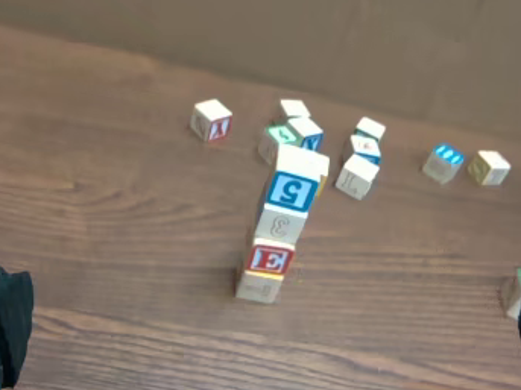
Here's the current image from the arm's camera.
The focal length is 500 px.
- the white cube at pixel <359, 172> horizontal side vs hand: right
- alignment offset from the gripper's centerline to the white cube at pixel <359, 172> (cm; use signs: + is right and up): 10.0, -19.1
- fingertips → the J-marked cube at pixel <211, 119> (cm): 41.4
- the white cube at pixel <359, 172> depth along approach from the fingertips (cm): 35.2
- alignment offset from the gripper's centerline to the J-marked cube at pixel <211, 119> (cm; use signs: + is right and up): -4.9, -14.7
